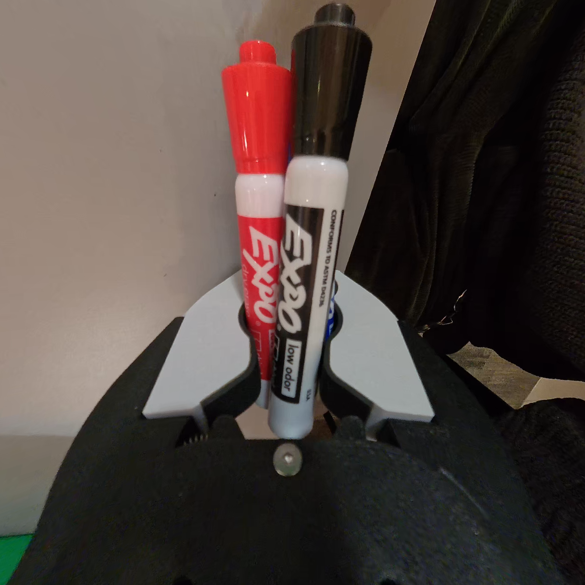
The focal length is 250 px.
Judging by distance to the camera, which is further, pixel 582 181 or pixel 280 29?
pixel 582 181

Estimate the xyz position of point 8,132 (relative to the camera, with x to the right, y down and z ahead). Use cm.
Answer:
(-11.1, -6.3, 9.6)

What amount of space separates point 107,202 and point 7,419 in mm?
137

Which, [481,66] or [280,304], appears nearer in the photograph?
[280,304]

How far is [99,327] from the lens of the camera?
133 mm

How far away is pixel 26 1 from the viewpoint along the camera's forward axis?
0.279 feet

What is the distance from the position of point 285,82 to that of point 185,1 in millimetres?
82

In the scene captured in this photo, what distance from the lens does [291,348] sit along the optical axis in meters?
0.079

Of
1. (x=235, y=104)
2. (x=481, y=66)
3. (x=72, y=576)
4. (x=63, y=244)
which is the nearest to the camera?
(x=72, y=576)

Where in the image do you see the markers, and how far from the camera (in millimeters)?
[294,221], 66 millimeters

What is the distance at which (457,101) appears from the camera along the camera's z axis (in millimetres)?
215

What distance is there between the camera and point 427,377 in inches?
2.81

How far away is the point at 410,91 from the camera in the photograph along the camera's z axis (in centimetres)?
23.6

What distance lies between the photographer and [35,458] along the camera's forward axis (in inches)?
5.96

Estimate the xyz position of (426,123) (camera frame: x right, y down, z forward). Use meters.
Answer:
(0.128, -0.162, 0.235)

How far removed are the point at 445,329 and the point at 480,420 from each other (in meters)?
0.283

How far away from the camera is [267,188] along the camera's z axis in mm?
70

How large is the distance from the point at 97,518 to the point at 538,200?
28.0 centimetres
